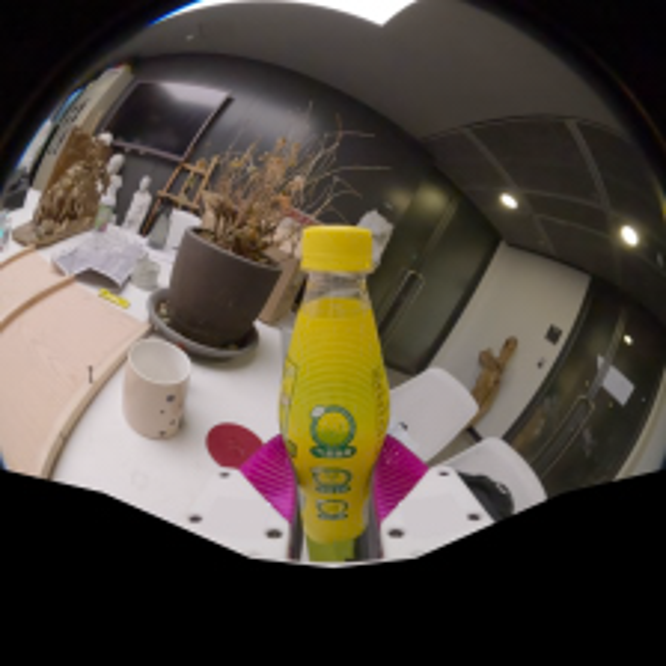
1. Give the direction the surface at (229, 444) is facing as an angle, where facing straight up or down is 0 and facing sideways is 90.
1°
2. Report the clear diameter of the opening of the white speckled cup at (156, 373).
0.08 metres
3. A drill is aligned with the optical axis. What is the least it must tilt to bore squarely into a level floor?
74°
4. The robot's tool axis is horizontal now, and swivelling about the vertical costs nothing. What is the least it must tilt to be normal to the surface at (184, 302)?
8°
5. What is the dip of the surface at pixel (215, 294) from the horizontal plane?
86°
